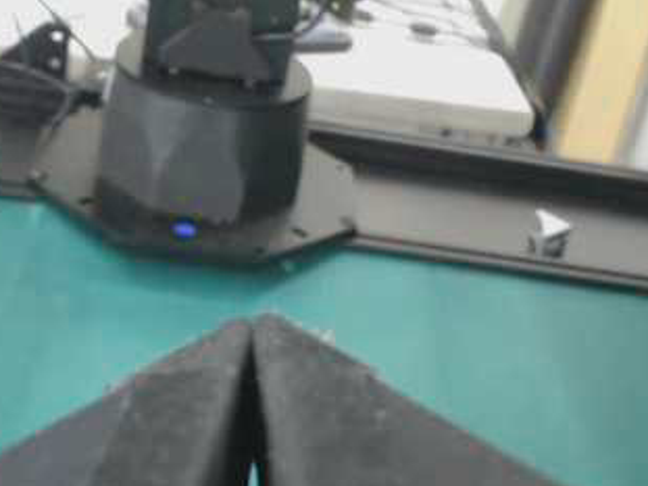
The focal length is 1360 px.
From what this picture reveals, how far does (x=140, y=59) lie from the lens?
760 millimetres

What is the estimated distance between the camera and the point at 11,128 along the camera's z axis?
0.842m

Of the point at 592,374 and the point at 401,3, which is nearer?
the point at 592,374

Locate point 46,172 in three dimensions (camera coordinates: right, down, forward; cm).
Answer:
(-15.7, -4.0, 76.7)

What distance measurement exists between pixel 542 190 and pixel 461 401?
265 millimetres

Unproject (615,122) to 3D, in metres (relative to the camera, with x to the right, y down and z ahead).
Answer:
(0.443, -0.183, 2.098)

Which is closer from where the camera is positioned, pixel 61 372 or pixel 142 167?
pixel 61 372

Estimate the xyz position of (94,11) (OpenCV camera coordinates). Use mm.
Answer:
(-187, -188, 1108)

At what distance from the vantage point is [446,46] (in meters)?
1.211

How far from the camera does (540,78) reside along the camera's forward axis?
6.778 ft

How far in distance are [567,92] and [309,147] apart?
1.297 meters

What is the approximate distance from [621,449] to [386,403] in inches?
22.74

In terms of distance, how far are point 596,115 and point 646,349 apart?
1.358 metres

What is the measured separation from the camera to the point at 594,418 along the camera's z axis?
69.4cm

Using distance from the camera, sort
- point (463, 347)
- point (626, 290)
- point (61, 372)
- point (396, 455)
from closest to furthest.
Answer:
point (396, 455), point (61, 372), point (463, 347), point (626, 290)

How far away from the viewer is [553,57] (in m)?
2.053

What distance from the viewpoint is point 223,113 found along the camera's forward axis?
734 mm

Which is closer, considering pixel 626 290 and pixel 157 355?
pixel 157 355

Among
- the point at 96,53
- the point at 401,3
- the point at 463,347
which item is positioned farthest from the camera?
the point at 401,3

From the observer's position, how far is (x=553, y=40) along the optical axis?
204.1 cm

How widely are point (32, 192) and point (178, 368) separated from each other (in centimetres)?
65.4

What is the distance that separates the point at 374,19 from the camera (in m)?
1.228
